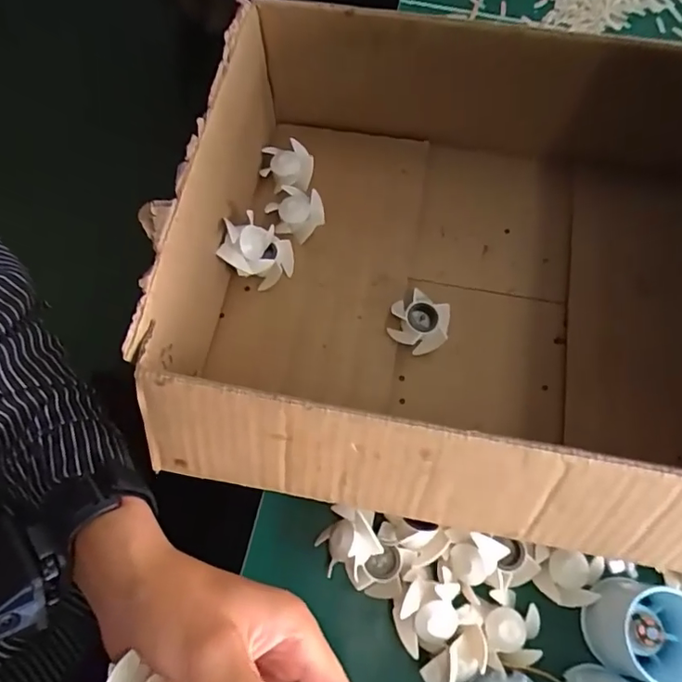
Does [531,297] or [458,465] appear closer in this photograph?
[458,465]

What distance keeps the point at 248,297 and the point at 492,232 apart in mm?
203

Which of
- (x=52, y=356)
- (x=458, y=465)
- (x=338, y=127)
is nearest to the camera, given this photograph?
(x=458, y=465)

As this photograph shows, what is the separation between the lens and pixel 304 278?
1.316 ft

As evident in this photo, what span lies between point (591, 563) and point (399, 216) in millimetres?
282

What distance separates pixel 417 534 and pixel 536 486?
0.297ft

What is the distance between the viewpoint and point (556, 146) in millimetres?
438

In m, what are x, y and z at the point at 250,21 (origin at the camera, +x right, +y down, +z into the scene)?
(-0.064, -0.228, 0.377)

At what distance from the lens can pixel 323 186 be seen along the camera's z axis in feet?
1.427

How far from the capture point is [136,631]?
24.7 cm

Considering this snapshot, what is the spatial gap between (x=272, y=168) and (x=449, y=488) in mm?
287

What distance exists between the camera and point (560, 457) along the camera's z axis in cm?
24.8

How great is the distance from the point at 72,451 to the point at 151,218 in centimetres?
14.6

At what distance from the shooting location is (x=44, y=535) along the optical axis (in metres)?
0.293

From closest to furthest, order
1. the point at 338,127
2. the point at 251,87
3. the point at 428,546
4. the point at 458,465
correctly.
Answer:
1. the point at 458,465
2. the point at 428,546
3. the point at 251,87
4. the point at 338,127

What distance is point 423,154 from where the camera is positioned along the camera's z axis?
1.495 feet

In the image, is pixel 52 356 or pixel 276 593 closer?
pixel 276 593

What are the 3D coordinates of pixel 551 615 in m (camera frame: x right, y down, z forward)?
(0.134, 0.175, 0.337)

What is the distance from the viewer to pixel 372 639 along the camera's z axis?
0.340m

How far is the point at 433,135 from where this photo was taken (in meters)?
0.451

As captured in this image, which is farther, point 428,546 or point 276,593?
point 428,546

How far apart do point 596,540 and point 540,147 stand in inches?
12.31

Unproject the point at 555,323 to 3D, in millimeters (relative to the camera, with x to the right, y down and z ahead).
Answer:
(164, -14, 405)
